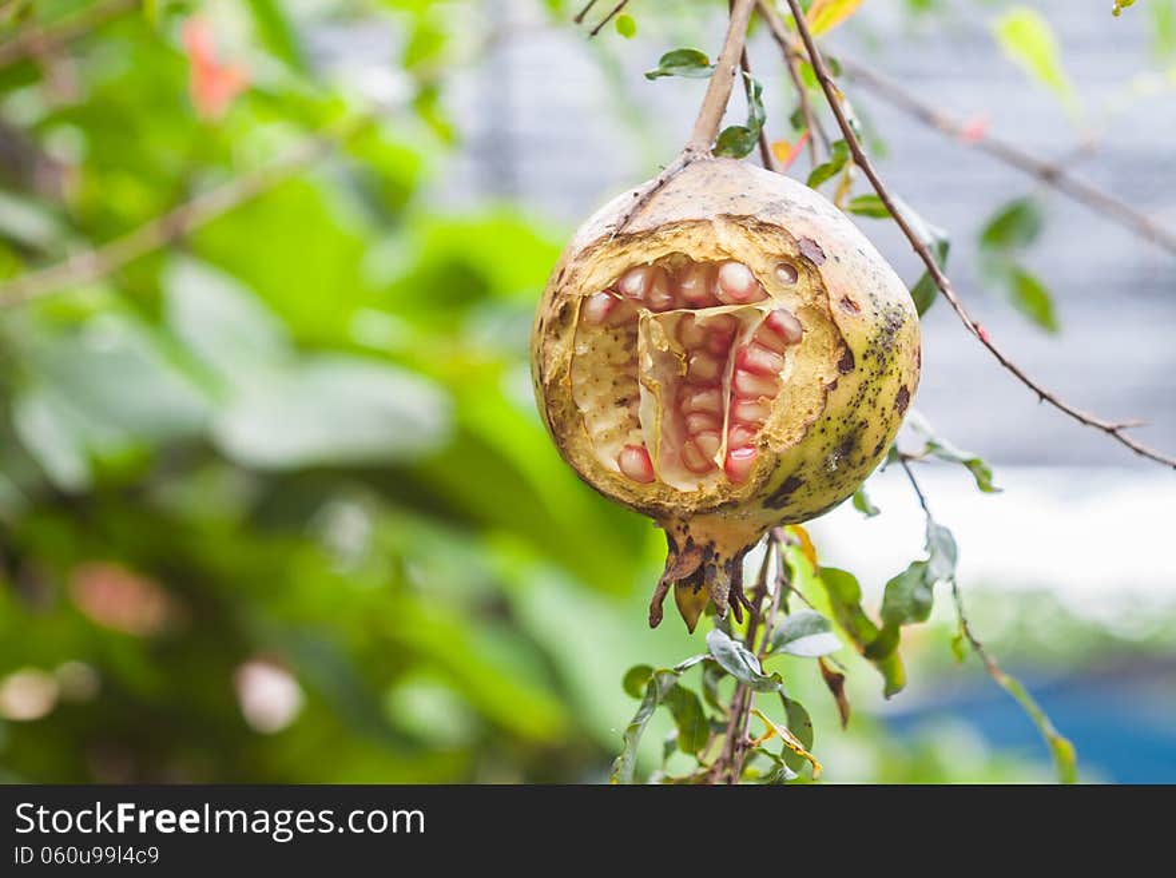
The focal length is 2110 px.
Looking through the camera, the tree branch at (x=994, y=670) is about 46.8 centimeters away.
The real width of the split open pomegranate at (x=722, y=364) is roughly 8.5 centimeters.
